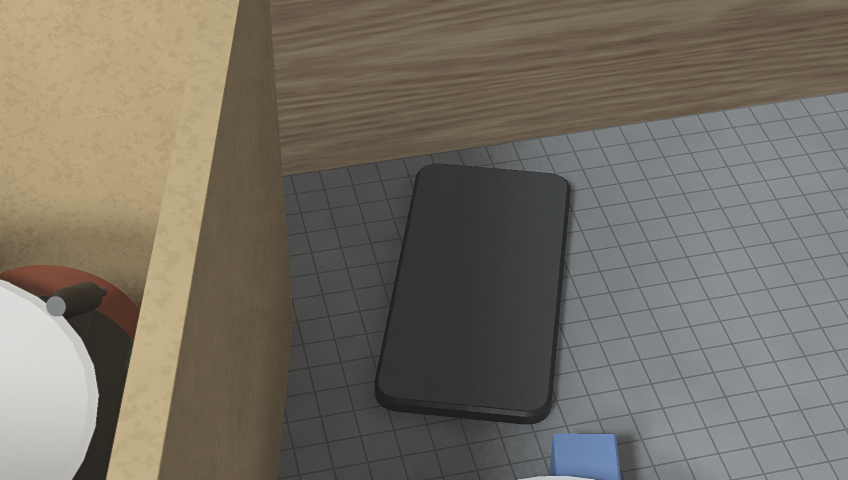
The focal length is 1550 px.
i need the depth for the plug located at 75,299
(Unit: centimetres) Answer in a sentence. From the lens, the plug located at 75,299 is about 49.6 cm away.
How much distance separates the camera from the phone located at 477,296 in centimetres? Answer in a sentence. In this image, the depth of the phone located at 477,296 is roughly 68.8 cm.
Compare the depth of the spot at pixel 95,327 and the spot at pixel 307,192; which is closer to the camera? Answer in a sentence. Checking the spot at pixel 95,327 against the spot at pixel 307,192, the one with less depth is the spot at pixel 95,327.
Find the distance between the spot at pixel 17,479 and the camera. (Unit: centimetres) Answer in a sentence. From where the picture was taken, the spot at pixel 17,479 is about 45.6 cm away.
